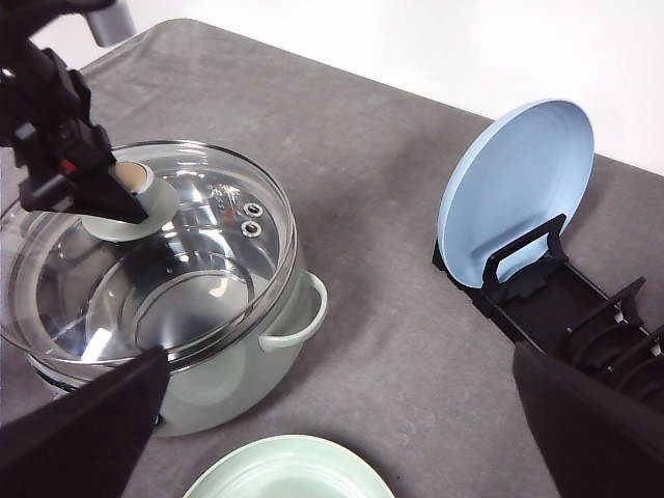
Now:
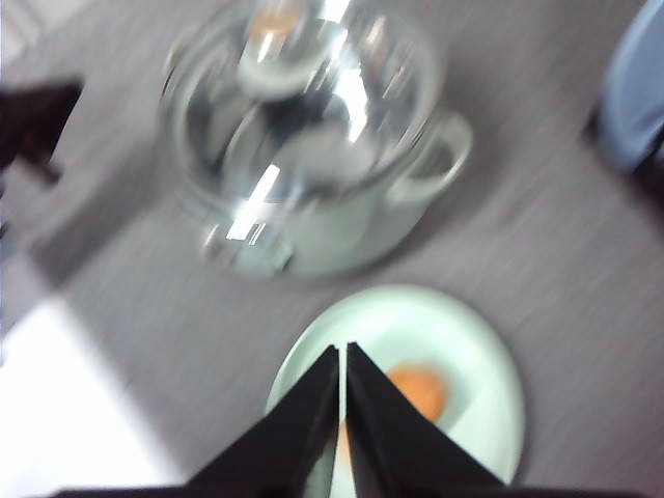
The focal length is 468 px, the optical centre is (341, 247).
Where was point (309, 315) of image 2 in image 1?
[187, 477]
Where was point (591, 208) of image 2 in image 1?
[451, 326]
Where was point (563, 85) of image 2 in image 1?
[414, 216]
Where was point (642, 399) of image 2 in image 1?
out of view
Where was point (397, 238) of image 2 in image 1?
[276, 379]
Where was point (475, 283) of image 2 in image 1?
[357, 415]
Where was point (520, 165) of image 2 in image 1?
[386, 290]
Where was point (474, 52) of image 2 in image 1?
[337, 188]
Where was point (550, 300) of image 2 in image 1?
[427, 423]
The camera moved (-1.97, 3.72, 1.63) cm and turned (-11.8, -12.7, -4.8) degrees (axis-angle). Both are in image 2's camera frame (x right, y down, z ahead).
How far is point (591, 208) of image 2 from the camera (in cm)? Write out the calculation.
In image 1: (451, 326)
Lens distortion: small
Corrected for the turn = (451, 326) rotated by (11.8, 12.7, 4.8) degrees = (562, 245)
Disparity in y = 245 - 208 = 37 px
Pixels from centre = 245 - 247 = -2 px
Depth = (focal length * move down - pixels from centre * move ahead) / disparity = (468 * 3.72 - (-2) * 1.63) / 37 = (1740.96 - (-3.26)) / 37 = 1744.22 / 37 = 47.1 cm
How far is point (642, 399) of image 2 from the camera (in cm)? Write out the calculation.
In image 1: out of view, so can't triangulate
Depth by eye: about 38.0 cm
